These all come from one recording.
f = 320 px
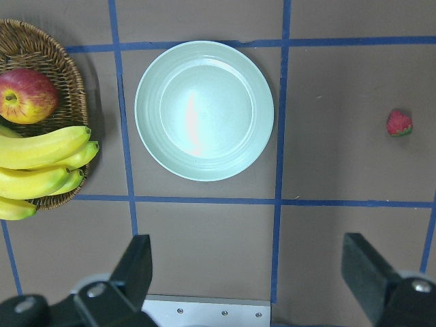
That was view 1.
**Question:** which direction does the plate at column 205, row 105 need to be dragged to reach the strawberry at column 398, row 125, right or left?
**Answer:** right

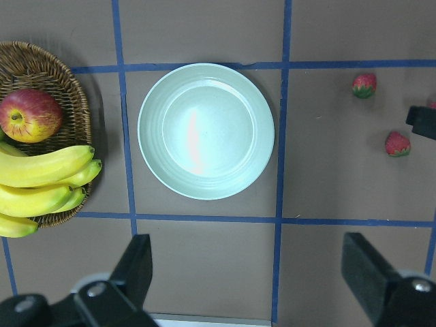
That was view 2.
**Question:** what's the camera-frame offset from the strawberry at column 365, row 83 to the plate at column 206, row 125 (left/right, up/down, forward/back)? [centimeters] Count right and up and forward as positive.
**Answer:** [-21.5, -5.1, 4.8]

